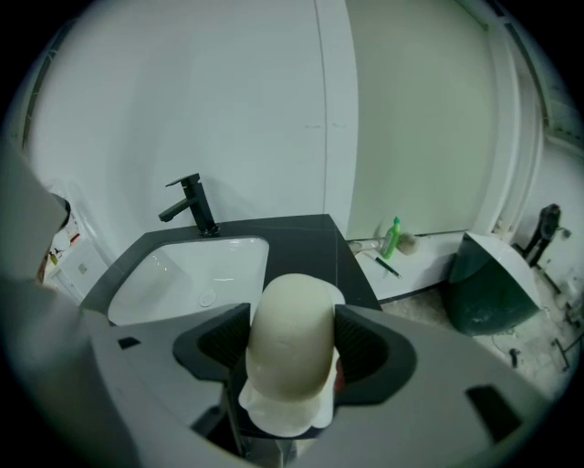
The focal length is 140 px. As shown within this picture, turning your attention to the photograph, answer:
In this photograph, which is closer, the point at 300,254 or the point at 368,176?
the point at 300,254

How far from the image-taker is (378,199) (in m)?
0.618

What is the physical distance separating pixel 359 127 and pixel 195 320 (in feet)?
2.209

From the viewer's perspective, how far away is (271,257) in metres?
0.289

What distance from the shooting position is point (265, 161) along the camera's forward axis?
0.346m

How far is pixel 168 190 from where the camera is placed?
361 millimetres

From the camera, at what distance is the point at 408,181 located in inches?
22.05

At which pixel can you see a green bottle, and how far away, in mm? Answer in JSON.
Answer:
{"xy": [393, 239], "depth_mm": 601}

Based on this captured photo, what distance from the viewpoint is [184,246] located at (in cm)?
36.7

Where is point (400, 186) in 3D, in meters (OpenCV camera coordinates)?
(0.544, -0.245, 0.578)

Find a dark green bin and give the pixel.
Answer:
(489,283)

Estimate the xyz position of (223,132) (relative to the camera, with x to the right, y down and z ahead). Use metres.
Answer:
(-0.188, -0.275, 0.293)

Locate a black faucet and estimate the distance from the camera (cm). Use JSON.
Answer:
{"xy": [192, 207], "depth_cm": 33.3}

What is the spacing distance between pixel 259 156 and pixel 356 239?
0.661m

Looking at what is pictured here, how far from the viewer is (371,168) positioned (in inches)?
20.77

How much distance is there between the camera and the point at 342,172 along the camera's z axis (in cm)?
36.6

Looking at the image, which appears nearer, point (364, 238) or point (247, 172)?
point (247, 172)

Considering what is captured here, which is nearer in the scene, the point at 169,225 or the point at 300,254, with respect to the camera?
the point at 300,254

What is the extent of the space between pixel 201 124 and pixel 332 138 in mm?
361

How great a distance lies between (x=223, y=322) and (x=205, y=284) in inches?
16.66
